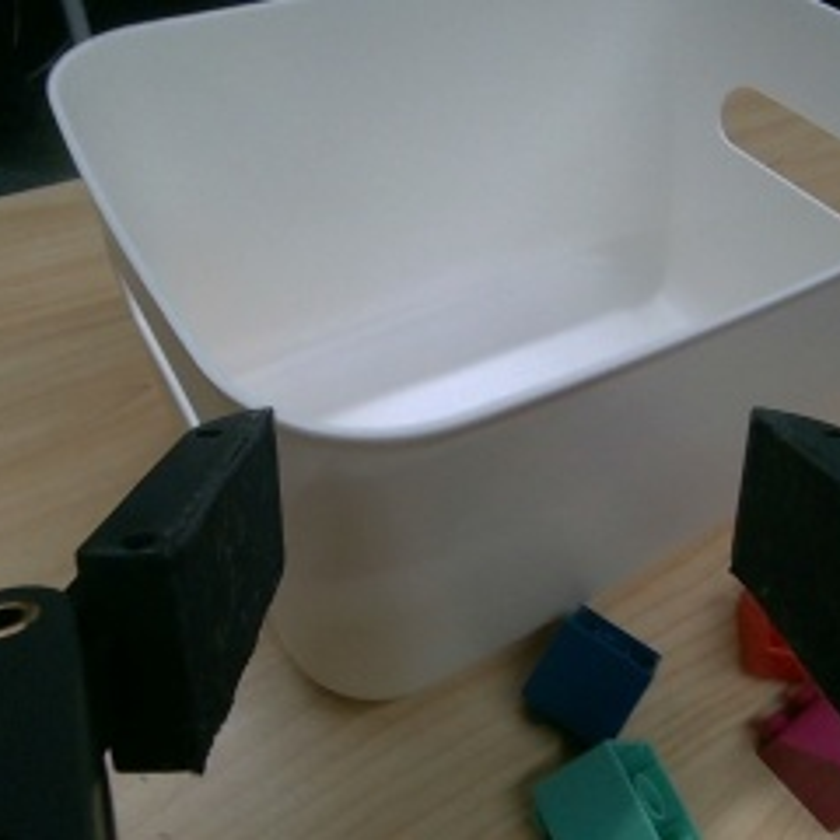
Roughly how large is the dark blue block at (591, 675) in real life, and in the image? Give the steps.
True span: about 3.7 cm
Edge pixels: (560, 725), (620, 631)
Apparent span = sqrt((620 - 560)^2 + (725 - 631)^2) = 112 px
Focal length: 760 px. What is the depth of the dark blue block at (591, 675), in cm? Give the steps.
Distance from the camera = focal length * true span / apparent span = 760 * 3.7 / 112 = 25.1 cm
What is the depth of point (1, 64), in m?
1.52
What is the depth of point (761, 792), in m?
0.24
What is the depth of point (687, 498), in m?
0.24
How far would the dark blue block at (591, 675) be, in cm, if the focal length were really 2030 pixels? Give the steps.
Distance from the camera = focal length * true span / apparent span = 2030 * 3.7 / 112 = 67.1 cm
